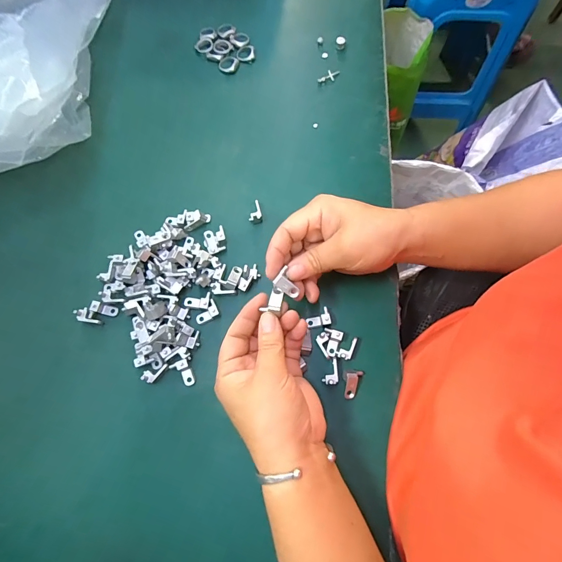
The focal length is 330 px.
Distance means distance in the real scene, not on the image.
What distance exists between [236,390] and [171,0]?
1.662 ft

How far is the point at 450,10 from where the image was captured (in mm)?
805

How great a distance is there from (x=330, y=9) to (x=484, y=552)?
0.547 metres

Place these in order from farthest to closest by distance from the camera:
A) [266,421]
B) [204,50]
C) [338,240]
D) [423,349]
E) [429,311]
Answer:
[204,50]
[429,311]
[423,349]
[338,240]
[266,421]

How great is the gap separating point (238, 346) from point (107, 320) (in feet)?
0.485

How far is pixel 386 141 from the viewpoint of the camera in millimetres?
370

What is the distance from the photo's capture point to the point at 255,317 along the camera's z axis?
0.265 m

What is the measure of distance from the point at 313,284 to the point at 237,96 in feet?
0.838

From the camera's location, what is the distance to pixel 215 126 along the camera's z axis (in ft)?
1.257

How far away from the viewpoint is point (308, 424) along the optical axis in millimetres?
233

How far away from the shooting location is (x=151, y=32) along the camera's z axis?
1.412 feet

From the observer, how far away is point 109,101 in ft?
1.281

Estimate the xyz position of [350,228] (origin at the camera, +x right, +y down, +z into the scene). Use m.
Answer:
(0.054, -0.041, 0.262)

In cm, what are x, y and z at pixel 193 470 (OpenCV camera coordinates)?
(-7.6, 16.4, 28.8)

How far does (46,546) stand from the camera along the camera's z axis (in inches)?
10.75

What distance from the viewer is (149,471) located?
28.9 cm

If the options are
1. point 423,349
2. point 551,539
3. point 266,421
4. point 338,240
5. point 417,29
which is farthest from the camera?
point 417,29

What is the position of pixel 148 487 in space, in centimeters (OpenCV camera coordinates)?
(-11.4, 17.7, 28.6)

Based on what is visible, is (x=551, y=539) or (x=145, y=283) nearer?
(x=551, y=539)

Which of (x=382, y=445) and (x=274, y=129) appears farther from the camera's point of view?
(x=274, y=129)

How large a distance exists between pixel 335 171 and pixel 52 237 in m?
0.310

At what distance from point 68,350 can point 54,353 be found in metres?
0.013
